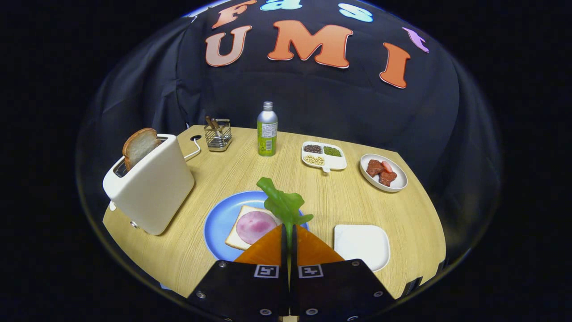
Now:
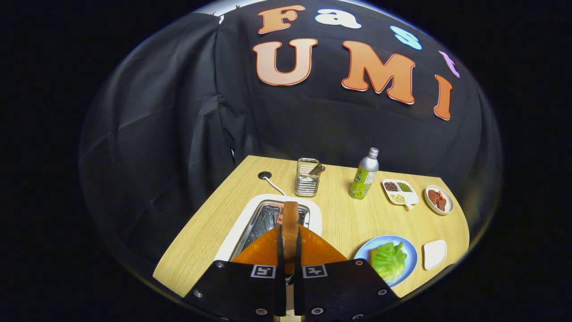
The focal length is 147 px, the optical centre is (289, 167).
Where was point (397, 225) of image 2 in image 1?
[301, 186]
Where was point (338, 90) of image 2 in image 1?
[267, 63]
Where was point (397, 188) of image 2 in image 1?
[320, 151]
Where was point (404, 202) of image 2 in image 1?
[321, 164]
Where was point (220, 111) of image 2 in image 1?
[177, 92]
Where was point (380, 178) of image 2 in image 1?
[303, 140]
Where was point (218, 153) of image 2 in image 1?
[175, 127]
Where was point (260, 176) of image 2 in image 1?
[192, 138]
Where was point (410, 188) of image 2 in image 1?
[340, 154]
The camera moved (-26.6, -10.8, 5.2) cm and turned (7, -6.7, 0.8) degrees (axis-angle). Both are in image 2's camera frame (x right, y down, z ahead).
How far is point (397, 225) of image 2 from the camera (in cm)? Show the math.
Same point in image 1: (301, 186)
Lens distortion: too large to triangulate
Depth by eye ≈ 33.4 cm
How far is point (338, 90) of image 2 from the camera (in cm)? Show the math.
Same point in image 1: (267, 63)
Lens distortion: too large to triangulate
Depth by eye ≈ 53.5 cm
